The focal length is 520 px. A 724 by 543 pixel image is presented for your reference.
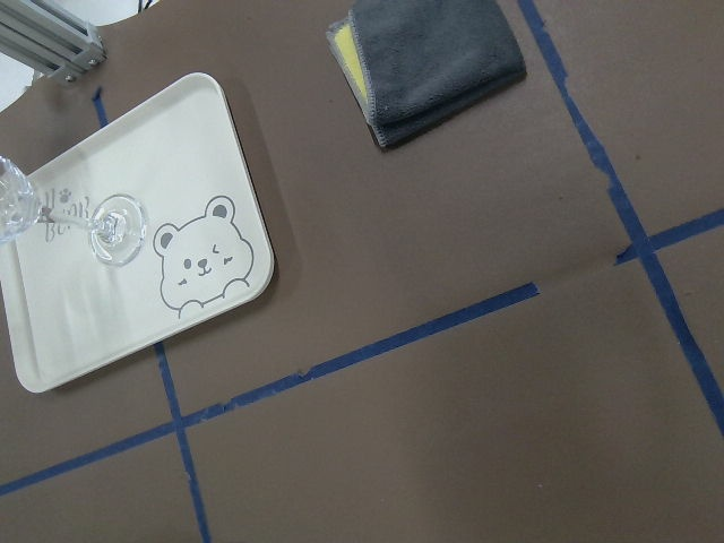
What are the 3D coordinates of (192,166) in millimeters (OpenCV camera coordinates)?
(-158, -96, 486)

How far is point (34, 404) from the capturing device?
0.527m

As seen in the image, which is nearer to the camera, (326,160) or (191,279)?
(326,160)

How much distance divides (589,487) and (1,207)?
1.507ft

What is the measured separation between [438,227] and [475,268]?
0.042 metres

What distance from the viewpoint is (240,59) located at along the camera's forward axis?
480 millimetres

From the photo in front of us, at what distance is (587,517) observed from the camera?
33.7 centimetres

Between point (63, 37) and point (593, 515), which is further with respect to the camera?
point (63, 37)

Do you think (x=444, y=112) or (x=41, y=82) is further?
(x=41, y=82)

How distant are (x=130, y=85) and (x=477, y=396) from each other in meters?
0.448

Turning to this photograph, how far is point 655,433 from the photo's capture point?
1.077 ft

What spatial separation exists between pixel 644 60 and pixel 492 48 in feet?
0.337

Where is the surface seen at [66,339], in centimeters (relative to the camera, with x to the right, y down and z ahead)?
(-29.5, 7.0, 51.8)

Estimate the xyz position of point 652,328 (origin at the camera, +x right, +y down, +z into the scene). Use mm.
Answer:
(185, 38, 336)

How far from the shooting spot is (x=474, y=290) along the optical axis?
0.380 metres

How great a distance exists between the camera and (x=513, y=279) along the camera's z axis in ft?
1.216

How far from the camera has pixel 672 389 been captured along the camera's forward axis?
0.328 m

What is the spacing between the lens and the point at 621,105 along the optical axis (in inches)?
14.08

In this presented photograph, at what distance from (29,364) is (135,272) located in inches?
6.12

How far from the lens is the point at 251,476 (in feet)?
1.404

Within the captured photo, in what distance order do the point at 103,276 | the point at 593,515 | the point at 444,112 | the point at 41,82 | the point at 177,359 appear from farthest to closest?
the point at 41,82 → the point at 103,276 → the point at 177,359 → the point at 444,112 → the point at 593,515

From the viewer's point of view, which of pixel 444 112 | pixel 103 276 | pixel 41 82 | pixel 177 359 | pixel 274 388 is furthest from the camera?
pixel 41 82
